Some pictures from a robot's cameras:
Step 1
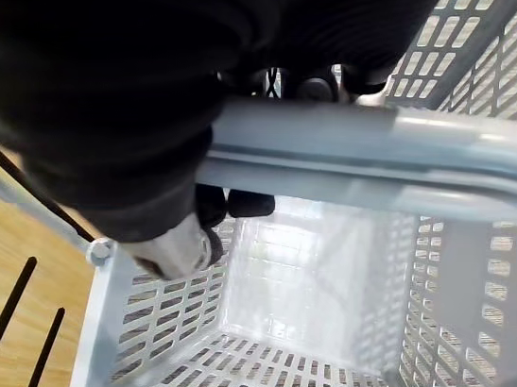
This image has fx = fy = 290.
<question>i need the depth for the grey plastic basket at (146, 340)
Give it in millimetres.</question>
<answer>~228mm</answer>
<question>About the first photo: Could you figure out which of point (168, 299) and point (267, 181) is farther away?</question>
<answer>point (168, 299)</answer>
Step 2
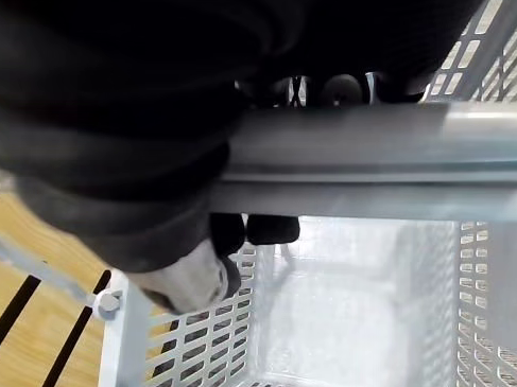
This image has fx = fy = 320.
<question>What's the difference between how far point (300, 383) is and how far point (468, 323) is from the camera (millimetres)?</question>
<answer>~68mm</answer>
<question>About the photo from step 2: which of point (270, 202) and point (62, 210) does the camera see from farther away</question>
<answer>point (270, 202)</answer>
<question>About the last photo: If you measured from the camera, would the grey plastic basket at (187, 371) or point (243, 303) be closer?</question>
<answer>the grey plastic basket at (187, 371)</answer>
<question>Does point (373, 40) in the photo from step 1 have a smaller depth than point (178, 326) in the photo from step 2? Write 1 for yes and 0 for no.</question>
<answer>1</answer>
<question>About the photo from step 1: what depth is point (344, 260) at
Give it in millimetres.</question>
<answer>~325mm</answer>
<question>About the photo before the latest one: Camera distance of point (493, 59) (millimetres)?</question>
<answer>~193mm</answer>
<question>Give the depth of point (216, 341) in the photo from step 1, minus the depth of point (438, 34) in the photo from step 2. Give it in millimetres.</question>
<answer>243mm</answer>
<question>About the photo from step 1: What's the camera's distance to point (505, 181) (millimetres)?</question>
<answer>~64mm</answer>
